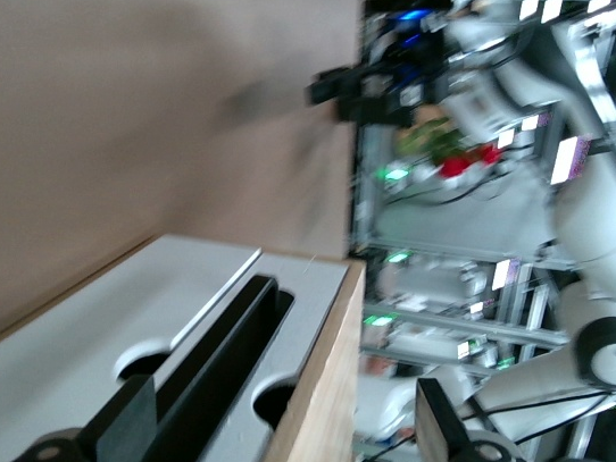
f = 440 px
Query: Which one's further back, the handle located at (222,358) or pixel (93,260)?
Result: pixel (93,260)
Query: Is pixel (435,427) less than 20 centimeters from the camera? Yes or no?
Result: Yes.
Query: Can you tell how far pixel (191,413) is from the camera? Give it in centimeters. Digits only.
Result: 21.1
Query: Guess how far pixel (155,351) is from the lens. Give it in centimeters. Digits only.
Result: 27.0
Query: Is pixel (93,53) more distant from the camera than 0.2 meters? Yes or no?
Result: Yes.
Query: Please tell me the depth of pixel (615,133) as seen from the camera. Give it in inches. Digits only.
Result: 20.0
